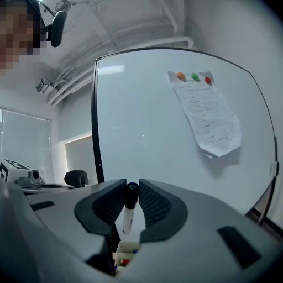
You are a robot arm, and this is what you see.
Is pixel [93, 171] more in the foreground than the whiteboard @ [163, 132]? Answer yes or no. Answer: no
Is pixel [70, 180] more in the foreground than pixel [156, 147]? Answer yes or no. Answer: no
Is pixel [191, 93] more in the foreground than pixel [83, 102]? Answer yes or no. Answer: yes
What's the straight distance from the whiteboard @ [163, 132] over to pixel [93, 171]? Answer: about 1822 mm
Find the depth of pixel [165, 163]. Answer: about 206 mm
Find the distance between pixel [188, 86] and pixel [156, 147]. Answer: about 222 mm
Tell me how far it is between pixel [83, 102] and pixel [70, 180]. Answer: about 1726 mm
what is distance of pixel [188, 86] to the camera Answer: about 225 mm
